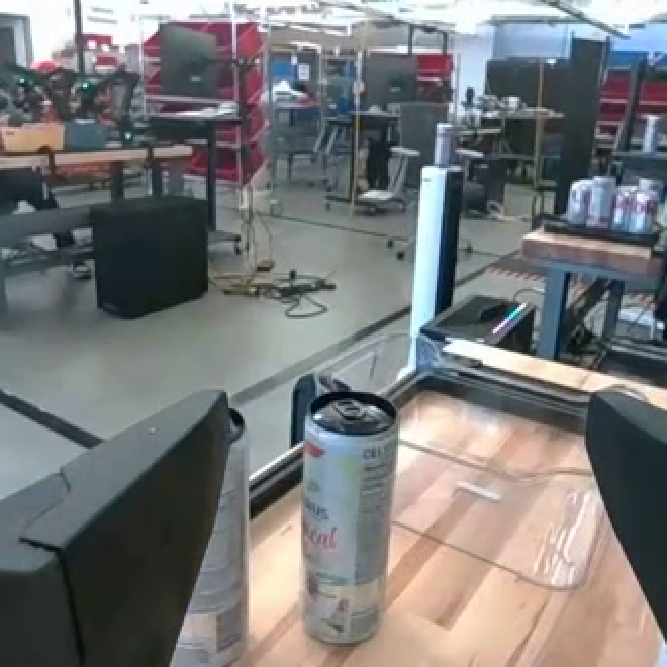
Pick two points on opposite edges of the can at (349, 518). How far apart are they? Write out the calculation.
Actual size ~ 5.4 cm
Opposite edges: (302, 517), (390, 519)
Size in the image = sqrt((390 - 302)**2 + (519 - 517)**2) = 88 px
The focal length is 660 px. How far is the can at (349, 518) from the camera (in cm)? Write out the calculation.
Depth = focal length * actual size / size in the image = 660 * 5.4 / 88 = 40.5 cm
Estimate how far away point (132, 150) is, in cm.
354.5
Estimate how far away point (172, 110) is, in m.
4.008
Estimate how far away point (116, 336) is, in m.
3.286
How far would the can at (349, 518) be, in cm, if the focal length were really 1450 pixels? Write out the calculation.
Depth = focal length * actual size / size in the image = 1450 * 5.4 / 88 = 89.0 cm
